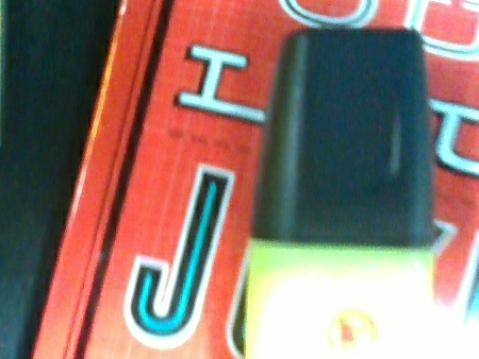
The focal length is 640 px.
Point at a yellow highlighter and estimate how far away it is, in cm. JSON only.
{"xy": [340, 294], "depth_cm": 9.1}
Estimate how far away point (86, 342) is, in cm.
11.0
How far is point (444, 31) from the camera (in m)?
0.105
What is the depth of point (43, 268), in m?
0.119
